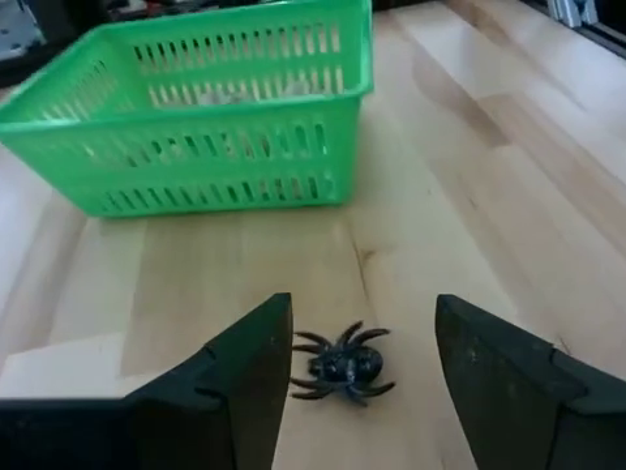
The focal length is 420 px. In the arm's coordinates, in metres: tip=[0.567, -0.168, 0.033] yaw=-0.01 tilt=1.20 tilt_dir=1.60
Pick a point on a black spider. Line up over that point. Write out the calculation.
Black spider: at (344, 367)
Where the gripper would land: (371, 367)
Gap right in the picture ≈ -0.007 m
Gap up in the picture ≈ 0.001 m
Picture right, in the arm's axes = (cos(yaw), sin(yaw)) = (cos(-0.01), sin(-0.01)) = (1.000, -0.010)
Picture up, in the arm's axes = (-sin(yaw), cos(yaw)) = (0.010, 1.000)
Move = gap right × picture right + gap up × picture up = -0.007 × (1.000, -0.010) + 0.001 × (0.010, 1.000) = (-0.007, 0.001) m
New position = tip + move = (0.567, -0.168) + (-0.007, 0.001) = (0.560, -0.167) m
Distance to move = √((-0.007)² + 0.001²) = 0.007 m
Already lined up (within 0.02 m)? 0.007 < 0.02, so yes
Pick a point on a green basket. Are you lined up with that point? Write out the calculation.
Green basket: at (142, 154)
Where the gripper would land: (371, 367)
Gap right in the picture ≈ -0.080 m
Gap up in the picture ≈ 0.074 m
Picture right, in the arm's axes = (cos(yaw), sin(yaw)) = (cos(-0.01), sin(-0.01)) = (1.000, -0.010)
Picture up, in the arm's axes = (-sin(yaw), cos(yaw)) = (0.010, 1.000)
Move = gap right × picture right + gap up × picture up = -0.080 × (1.000, -0.010) + 0.074 × (0.010, 1.000) = (-0.079, 0.075) m
New position = tip + move = (0.567, -0.168) + (-0.079, 0.075) = (0.488, -0.093) m
Distance to move = √((-0.079)² + 0.075²) = 0.109 m
Lined up (within 0.02 m)? 0.109 ≥ 0.02, so no
